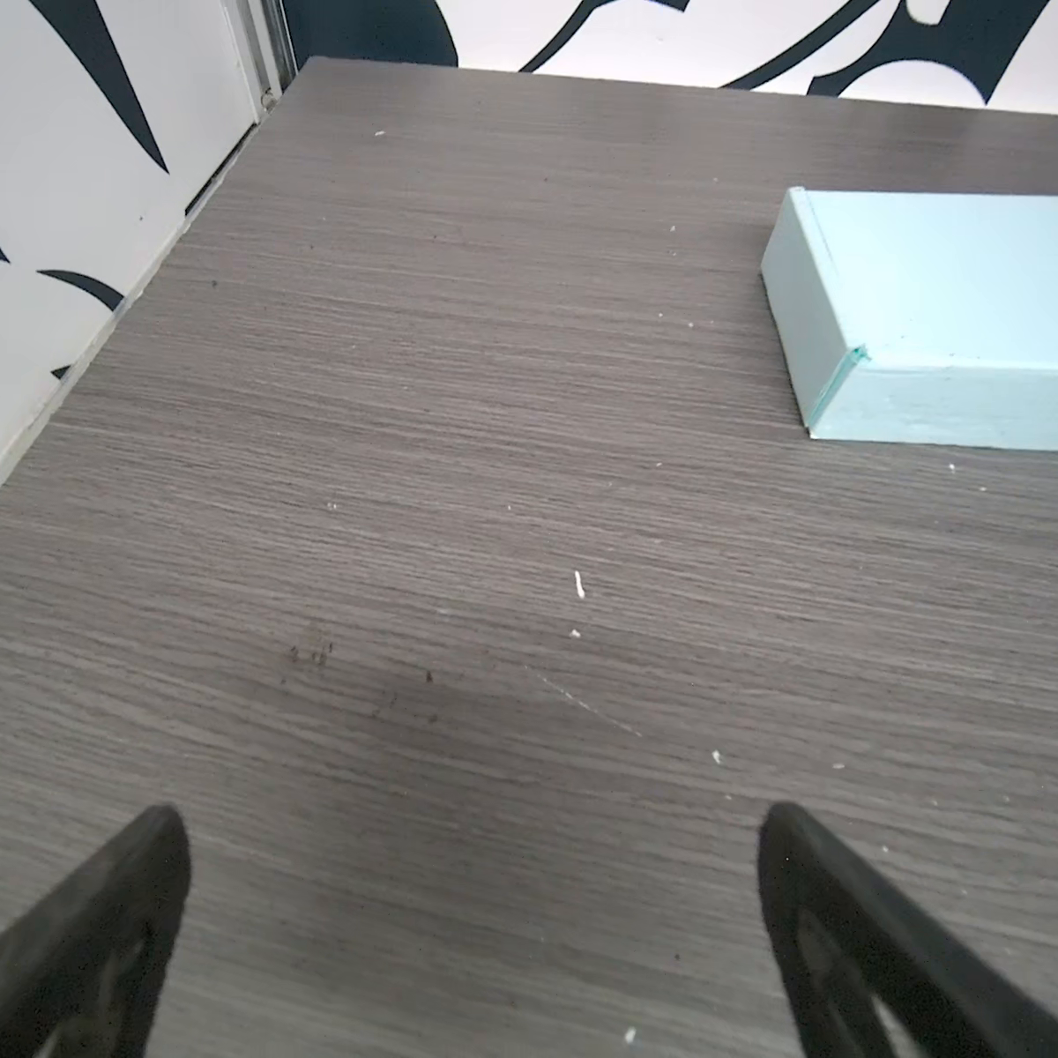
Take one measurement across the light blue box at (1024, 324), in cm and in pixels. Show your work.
Actual size ≈ 11.0 cm
Edges: (1022, 450), (1028, 196)
Apparent size = sqrt((1028 - 1022)^2 + (450 - 196)^2) = 254 px
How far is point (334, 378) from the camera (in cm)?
27.9
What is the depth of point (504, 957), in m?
0.16
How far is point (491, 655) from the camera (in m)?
0.21
